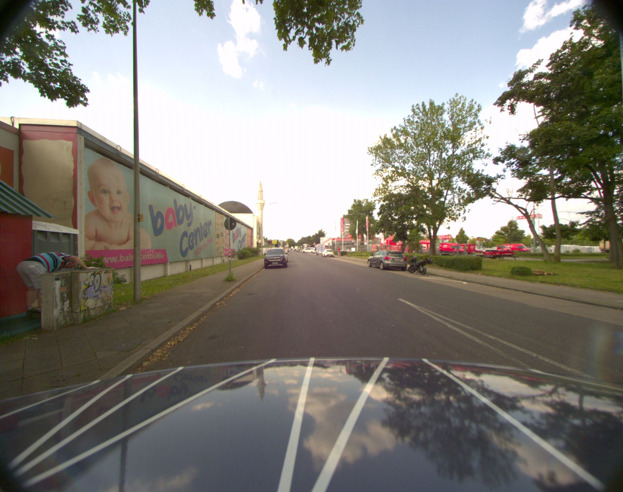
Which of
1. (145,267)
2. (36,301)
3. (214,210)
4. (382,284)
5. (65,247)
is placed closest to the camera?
(36,301)

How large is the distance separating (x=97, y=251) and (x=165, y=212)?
22.2 feet

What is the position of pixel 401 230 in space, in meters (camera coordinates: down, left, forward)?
(-2.70, -13.49, 33.07)

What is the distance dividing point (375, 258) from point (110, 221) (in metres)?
16.8

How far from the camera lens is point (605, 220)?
13.6 meters

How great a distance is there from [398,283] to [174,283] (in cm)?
1082

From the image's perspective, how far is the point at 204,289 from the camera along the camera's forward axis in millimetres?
8628

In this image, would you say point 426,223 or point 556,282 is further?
point 426,223

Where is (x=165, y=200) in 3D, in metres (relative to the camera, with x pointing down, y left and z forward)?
(-3.73, 11.45, 17.01)

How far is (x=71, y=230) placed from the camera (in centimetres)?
954

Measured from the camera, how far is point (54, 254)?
5280 mm

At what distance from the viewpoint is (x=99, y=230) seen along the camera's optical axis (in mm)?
11118

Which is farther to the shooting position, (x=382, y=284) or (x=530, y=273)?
(x=530, y=273)

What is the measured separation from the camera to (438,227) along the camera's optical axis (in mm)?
27451

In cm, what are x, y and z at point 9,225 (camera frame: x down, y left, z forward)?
(-45, 597, 431)

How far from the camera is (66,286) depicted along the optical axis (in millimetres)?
4111

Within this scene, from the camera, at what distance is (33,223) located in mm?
4608

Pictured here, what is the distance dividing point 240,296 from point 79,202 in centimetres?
888

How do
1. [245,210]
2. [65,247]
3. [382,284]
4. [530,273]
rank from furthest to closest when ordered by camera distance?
1. [245,210]
2. [530,273]
3. [382,284]
4. [65,247]

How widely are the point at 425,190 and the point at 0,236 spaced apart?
32.2m

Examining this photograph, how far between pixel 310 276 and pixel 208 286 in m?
5.41

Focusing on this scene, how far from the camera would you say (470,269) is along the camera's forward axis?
13060mm

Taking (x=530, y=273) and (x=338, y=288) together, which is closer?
(x=338, y=288)
